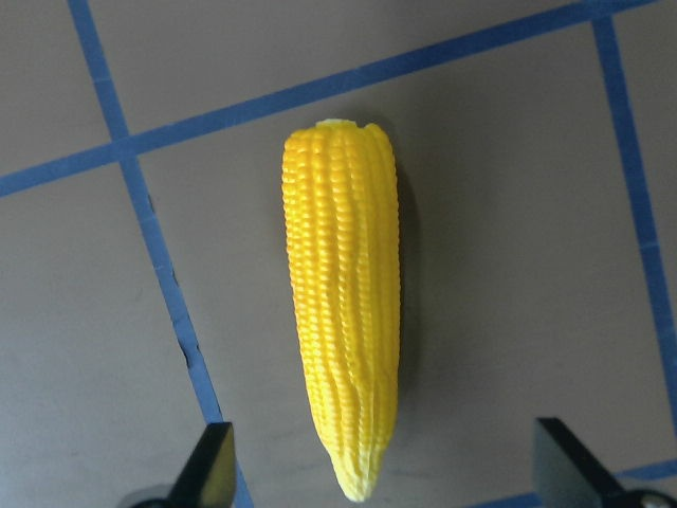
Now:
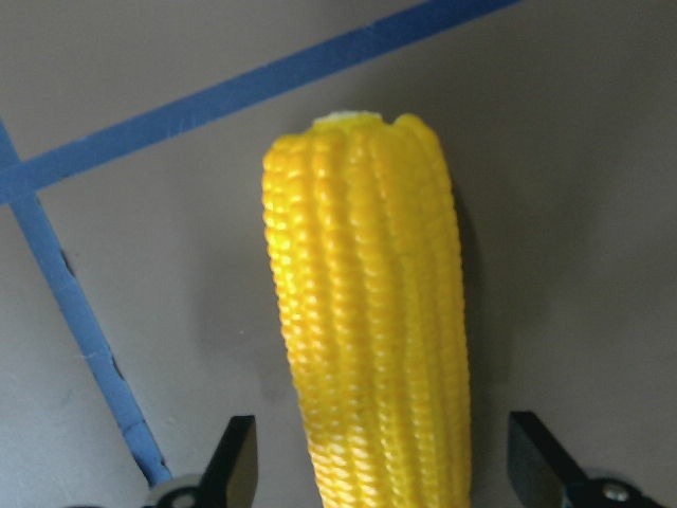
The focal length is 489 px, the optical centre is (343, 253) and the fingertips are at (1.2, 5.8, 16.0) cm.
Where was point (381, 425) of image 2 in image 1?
[340, 303]
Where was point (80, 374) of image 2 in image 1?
[150, 280]
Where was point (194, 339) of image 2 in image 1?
[227, 261]
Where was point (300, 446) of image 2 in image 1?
[292, 342]
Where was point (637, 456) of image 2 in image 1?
[522, 370]
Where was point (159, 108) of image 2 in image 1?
[221, 109]
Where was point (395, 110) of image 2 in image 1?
[366, 121]
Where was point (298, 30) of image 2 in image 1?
[313, 68]
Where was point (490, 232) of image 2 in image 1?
[426, 207]
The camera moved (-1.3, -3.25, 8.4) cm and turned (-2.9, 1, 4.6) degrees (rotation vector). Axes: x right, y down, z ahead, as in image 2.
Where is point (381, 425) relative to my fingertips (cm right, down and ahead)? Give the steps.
Match in image 1: (340, 303)
Lens distortion: small
Without the rotation = (340, 303) rotated by (2.9, -1, -4.6) degrees = (335, 279)
Shift in y = 279 - 425 = -146 px
Pixels from centre = 279 - 253 = 26 px
Depth = (focal length × move down - pixels from centre × move ahead) / shift = (489 × (-3.25) - 26 × 8.4) / (-146) = (-1589.25 - 218.4) / (-146) = -1807.65 / (-146) = 12.4 cm
Right of the camera = (x - centre x) × depth / focal length = (381 - 343) × 12.4 / 489 = 1.0 cm
Down from the camera = (y - centre y) × depth / focal length = (425 - 253) × 12.4 / 489 = 4.4 cm
From the fingertips = (right, down, depth) - fingertips = (1.0, 4.4, 12.4) - (1.2, 5.8, 16.0) = (-0.2, -1.4, -3.6) cm
Between the fingers? no
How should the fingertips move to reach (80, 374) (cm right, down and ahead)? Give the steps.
Match in image 1: (150, 280)
Lens distortion: small
Without the rotation = (150, 280) rotated by (2.9, -1, -4.6) degrees = (142, 271)
Shift in y = 271 - 374 = -103 px
Pixels from centre = 271 - 253 = 18 px
Depth = (focal length × move down - pixels from centre × move ahead) / shift = (489 × (-3.25) - 18 × 8.4) / (-103) = (-1589.25 - 151.2) / (-103) = -1740.45 / (-103) = 16.9 cm
Right of the camera = (x - centre x) × depth / focal length = (80 - 343) × 16.9 / 489 = -9.1 cm
Down from the camera = (y - centre y) × depth / focal length = (374 - 253) × 16.9 / 489 = 4.2 cm
From the fingertips = (right, down, depth) - fingertips = (-9.1, 4.2, 16.9) - (1.2, 5.8, 16.0) = (-10.3, -1.6, 0.9) cm
Between the fingers? no
